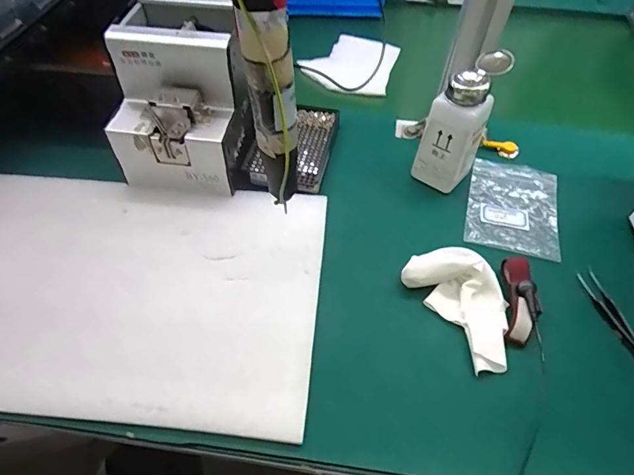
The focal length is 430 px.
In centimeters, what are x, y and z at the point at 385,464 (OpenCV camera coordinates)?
(5.4, 17.7, 32.4)

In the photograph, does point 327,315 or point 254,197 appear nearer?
point 327,315

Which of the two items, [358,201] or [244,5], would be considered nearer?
[244,5]

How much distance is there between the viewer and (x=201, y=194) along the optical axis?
48.2cm

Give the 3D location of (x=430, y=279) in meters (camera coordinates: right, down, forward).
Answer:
(0.106, 0.041, 0.406)

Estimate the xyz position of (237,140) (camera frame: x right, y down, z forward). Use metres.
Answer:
(-0.086, -0.103, 0.474)

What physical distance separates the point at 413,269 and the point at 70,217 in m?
0.362

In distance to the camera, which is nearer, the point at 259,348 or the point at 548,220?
the point at 259,348

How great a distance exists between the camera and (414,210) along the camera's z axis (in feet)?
1.620

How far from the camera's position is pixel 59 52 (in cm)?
58.5

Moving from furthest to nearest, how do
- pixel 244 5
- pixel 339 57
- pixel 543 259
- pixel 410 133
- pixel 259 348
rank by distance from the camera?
pixel 339 57 > pixel 410 133 > pixel 543 259 > pixel 259 348 > pixel 244 5

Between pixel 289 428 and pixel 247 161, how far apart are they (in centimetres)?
30.2

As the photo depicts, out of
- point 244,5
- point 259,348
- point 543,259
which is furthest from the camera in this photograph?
point 543,259

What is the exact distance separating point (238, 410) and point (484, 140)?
43.8 centimetres

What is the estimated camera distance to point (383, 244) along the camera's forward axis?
1.484 ft

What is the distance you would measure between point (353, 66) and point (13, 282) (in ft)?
1.811

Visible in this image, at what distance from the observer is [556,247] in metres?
0.451

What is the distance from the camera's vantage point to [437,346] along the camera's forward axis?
1.265 ft

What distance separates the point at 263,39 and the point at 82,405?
306 mm

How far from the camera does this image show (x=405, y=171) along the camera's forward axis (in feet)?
1.750

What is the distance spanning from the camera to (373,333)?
15.67 inches

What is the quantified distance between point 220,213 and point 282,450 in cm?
25.3

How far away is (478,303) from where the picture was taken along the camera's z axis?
39.6 centimetres
